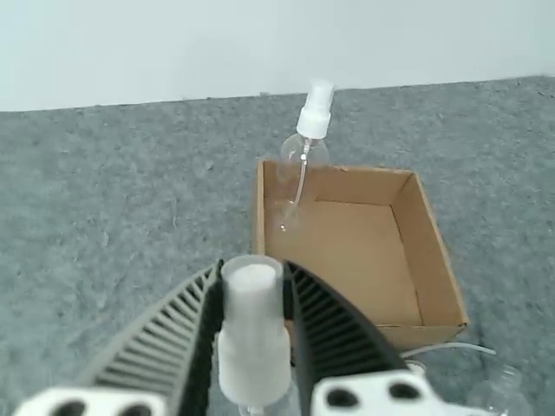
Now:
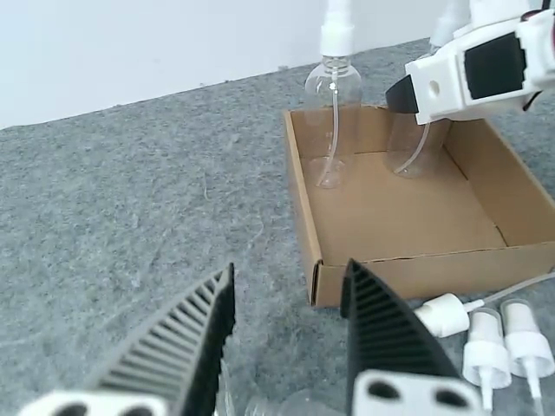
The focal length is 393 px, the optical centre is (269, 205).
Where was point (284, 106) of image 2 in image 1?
[259, 137]
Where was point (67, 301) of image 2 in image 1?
[33, 312]
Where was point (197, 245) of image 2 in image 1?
[160, 272]
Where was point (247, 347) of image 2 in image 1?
hidden
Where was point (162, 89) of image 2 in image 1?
[144, 94]
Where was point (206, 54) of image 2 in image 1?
[194, 69]
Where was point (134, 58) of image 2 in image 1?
[122, 63]
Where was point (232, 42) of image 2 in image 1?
[220, 63]
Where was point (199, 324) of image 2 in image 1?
on the gripper
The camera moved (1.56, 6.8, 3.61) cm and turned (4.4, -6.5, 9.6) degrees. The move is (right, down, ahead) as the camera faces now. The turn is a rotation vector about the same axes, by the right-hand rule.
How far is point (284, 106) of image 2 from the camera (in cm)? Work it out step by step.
Same point in image 1: (259, 137)
Lens distortion: small
Corrected for the turn = (259, 137) rotated by (-4.4, 6.5, -9.6) degrees = (295, 166)
Parallax in y = 166 - 106 = 60 px
Pixels from centre = 166 - 205 = -39 px
Depth = (focal length * move down - pixels from centre * move ahead) / parallax = (393 * 6.8 - (-39) * 3.61) / 60 = (2672.4 - (-140.79)) / 60 = 2813.19 / 60 = 46.9 cm
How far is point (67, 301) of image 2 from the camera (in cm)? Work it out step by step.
Same point in image 1: (33, 312)
Lens distortion: small
Corrected for the turn = (33, 312) rotated by (-4.4, 6.5, -9.6) degrees = (107, 371)
Parallax in y = 371 - 301 = 70 px
Pixels from centre = 371 - 205 = 166 px
Depth = (focal length * move down - pixels from centre * move ahead) / parallax = (393 * 6.8 - 166 * 3.61) / 70 = (2672.4 - 599.26) / 70 = 2073.14 / 70 = 29.6 cm
